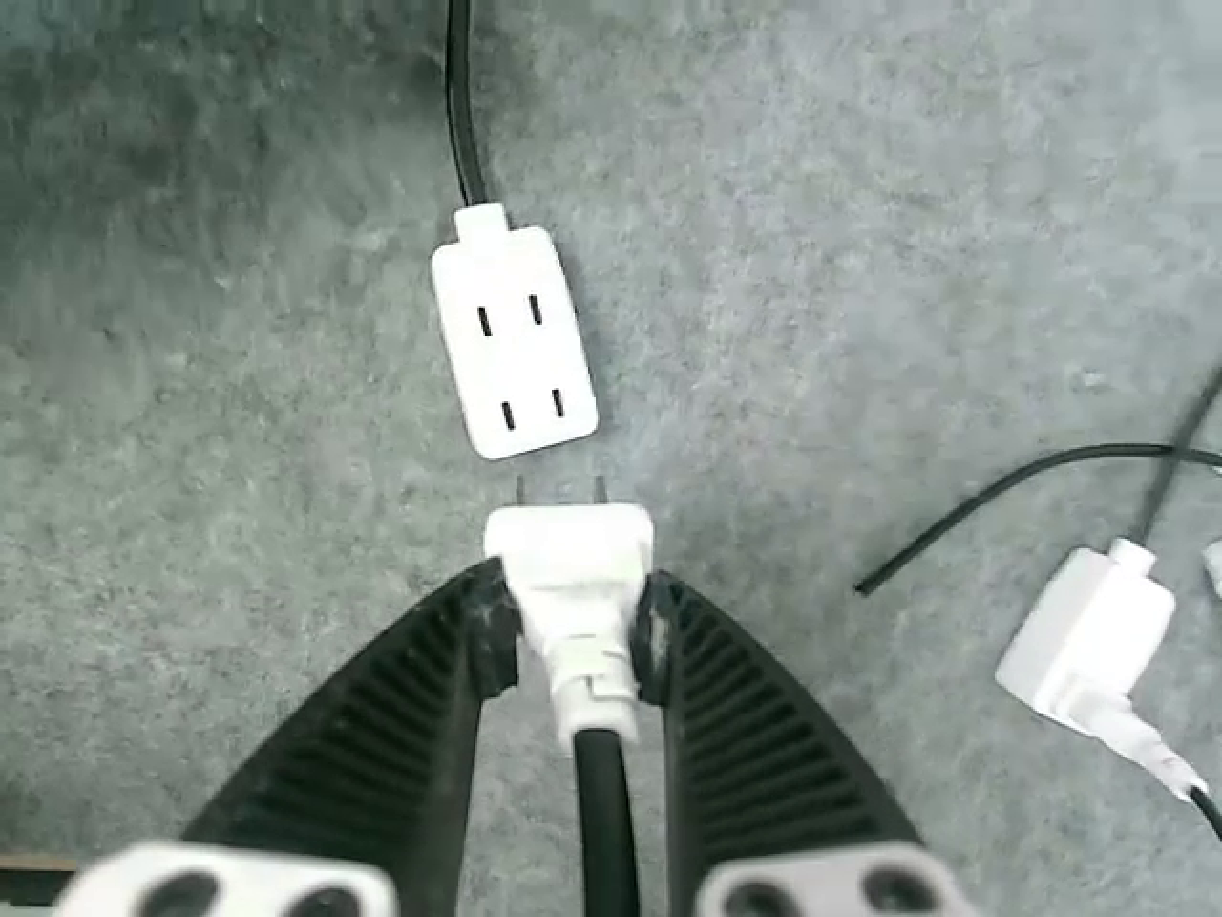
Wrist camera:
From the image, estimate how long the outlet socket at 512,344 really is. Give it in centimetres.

5.7

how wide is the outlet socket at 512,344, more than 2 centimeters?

yes

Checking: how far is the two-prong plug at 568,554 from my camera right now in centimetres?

12.7

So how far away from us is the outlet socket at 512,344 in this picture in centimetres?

19.5

